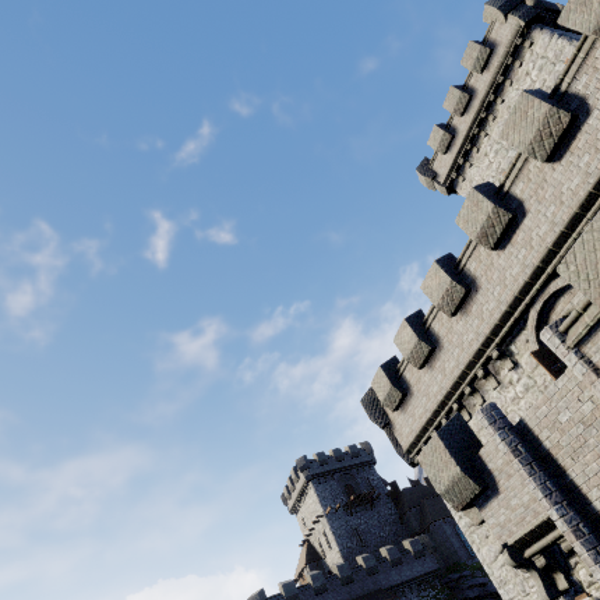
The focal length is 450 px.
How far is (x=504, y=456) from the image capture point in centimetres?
1082

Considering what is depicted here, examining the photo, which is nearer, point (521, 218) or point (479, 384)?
point (521, 218)

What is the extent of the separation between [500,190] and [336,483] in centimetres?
5126

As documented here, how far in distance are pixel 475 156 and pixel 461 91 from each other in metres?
4.14

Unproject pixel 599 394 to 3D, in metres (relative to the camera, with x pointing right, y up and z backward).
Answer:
(5.82, -1.87, -8.65)

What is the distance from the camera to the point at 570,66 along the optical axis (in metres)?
12.8

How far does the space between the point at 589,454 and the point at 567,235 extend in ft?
21.0

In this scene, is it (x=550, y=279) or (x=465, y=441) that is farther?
(x=550, y=279)

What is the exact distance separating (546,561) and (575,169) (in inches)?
398

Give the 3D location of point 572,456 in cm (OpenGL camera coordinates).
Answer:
(602, -350, -970)

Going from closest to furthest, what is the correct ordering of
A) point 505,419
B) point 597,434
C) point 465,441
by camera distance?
point 597,434
point 505,419
point 465,441

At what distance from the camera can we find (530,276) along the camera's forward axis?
14.0 meters

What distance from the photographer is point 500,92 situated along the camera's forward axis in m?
28.2

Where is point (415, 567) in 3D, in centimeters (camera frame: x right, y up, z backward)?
(1234, -2860, -4578)

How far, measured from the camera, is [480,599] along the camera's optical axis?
4412 cm

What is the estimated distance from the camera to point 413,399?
63.8 feet

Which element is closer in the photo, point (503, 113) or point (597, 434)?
point (597, 434)

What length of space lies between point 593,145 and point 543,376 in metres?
6.73

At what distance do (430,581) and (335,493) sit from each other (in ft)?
49.9

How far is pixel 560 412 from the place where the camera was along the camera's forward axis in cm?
994

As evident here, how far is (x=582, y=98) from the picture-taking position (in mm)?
12427

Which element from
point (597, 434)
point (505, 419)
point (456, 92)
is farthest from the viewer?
point (456, 92)

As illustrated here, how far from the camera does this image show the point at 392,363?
2108 cm
